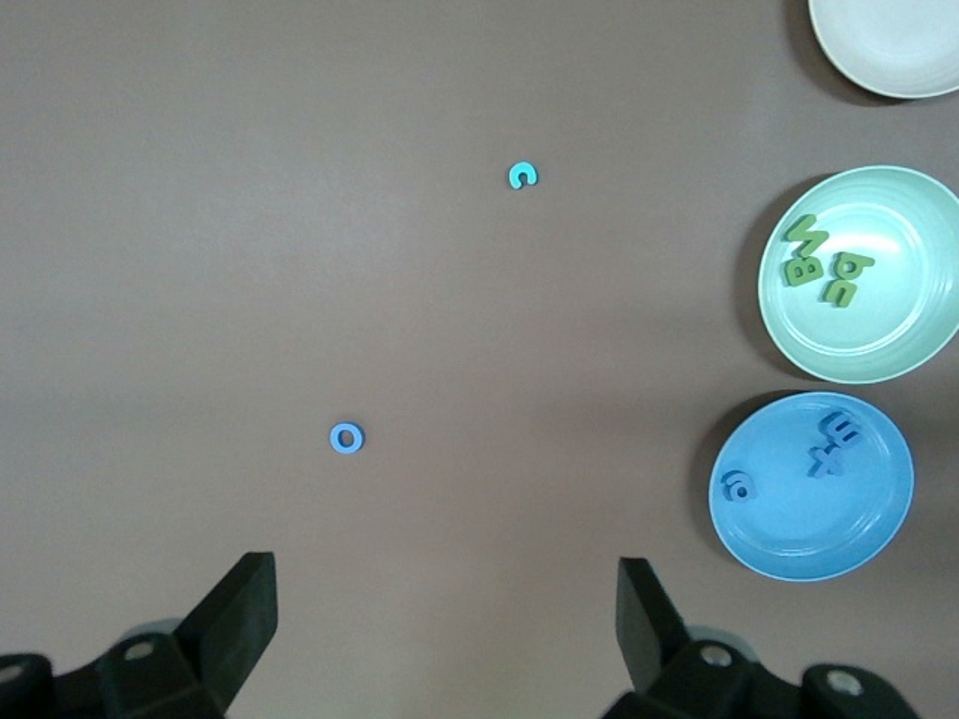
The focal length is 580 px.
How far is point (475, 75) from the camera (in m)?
0.528
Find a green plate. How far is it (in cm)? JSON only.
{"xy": [860, 258], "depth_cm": 53.9}
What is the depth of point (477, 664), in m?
0.637
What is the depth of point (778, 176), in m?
0.536
